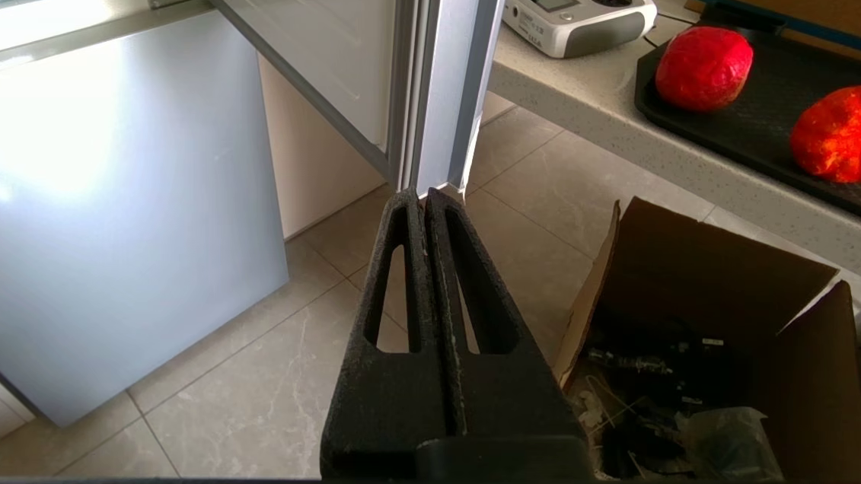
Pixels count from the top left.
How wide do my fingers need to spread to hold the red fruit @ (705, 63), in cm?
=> about 7.8 cm
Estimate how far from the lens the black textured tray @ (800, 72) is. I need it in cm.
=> about 57.8 cm
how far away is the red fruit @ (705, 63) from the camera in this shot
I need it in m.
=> about 0.463 m
